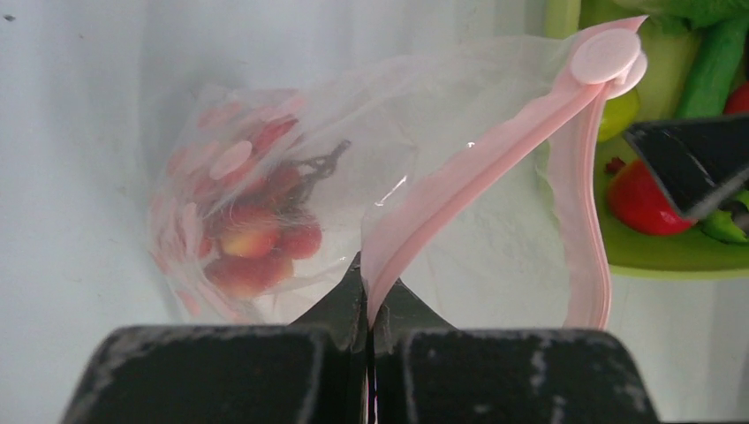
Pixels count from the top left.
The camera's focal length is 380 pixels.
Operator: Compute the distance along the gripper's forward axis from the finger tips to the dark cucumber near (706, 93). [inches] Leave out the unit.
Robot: 9.2
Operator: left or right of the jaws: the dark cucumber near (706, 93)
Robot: right
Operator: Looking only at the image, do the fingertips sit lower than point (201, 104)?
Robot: Yes.
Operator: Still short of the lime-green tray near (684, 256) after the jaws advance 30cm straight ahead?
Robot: No.
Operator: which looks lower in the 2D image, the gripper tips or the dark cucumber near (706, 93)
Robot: The gripper tips.
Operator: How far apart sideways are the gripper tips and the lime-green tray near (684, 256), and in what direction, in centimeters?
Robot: 28.0 right
